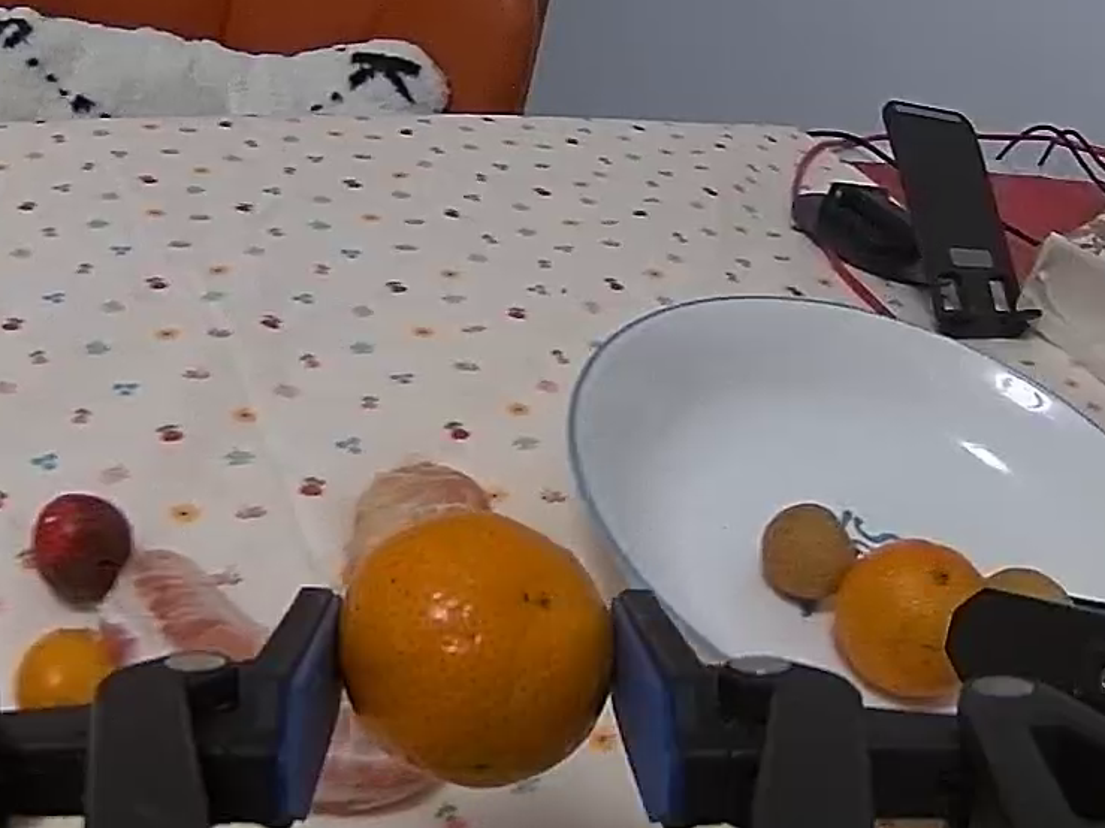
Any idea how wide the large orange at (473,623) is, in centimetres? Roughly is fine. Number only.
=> 3
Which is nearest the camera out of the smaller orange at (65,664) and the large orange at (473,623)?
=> large orange
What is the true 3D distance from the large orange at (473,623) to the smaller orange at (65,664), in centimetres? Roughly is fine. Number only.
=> 13
